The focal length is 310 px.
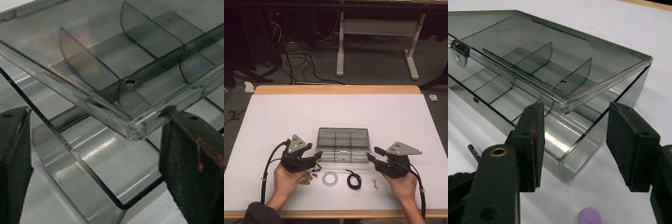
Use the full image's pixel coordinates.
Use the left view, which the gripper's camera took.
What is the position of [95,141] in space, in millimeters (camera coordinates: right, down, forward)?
(-10, 17, 182)

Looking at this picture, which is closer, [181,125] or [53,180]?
[181,125]

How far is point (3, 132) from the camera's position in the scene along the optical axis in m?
0.082

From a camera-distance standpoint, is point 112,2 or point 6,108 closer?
point 6,108

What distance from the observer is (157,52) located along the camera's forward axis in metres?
0.237

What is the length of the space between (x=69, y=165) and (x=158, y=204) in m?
0.059

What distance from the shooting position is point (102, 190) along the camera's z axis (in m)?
0.118

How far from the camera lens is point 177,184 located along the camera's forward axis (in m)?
0.091

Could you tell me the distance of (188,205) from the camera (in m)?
0.086

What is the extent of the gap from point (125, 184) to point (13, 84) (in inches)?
3.11

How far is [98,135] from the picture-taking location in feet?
0.606

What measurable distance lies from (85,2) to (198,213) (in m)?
0.164

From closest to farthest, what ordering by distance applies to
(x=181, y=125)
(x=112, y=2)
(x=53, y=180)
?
(x=181, y=125) → (x=53, y=180) → (x=112, y=2)

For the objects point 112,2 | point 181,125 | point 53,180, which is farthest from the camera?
point 112,2

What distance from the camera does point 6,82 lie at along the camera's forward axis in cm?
14.6

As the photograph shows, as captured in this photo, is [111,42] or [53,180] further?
[111,42]

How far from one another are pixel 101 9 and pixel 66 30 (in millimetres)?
31

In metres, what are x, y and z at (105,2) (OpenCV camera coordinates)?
(-0.005, -0.077, 0.221)

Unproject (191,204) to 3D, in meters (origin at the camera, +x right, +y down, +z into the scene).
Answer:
(0.020, 0.024, 0.085)

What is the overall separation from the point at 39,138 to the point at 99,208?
45mm

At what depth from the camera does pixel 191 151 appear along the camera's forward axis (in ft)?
0.276

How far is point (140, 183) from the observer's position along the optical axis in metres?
0.171

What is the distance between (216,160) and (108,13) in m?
0.179
